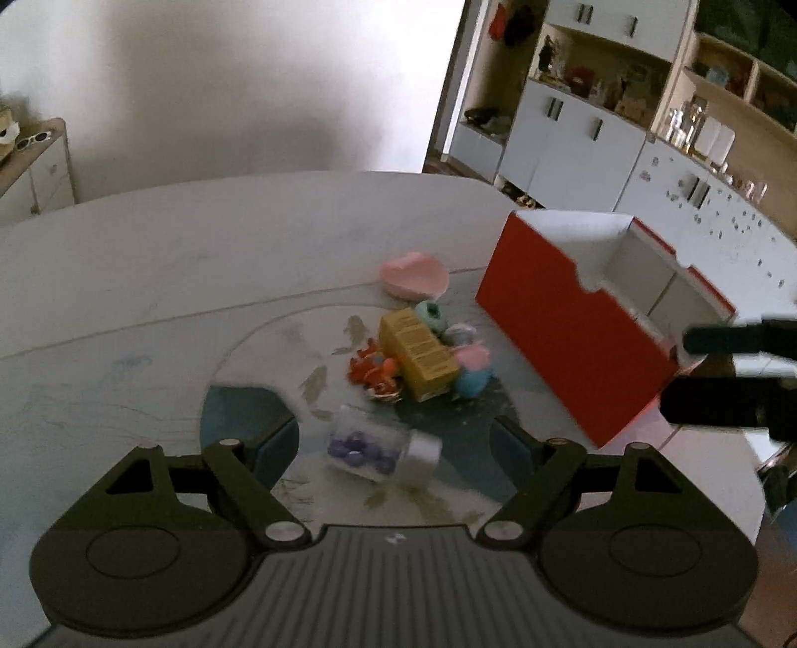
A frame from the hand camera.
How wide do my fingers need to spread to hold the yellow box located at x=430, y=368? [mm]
35
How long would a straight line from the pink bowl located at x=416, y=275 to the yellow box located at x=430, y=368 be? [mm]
119
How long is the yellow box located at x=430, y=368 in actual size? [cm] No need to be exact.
7
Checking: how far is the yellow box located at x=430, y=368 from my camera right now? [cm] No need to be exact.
27
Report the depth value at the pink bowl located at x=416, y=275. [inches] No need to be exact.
14
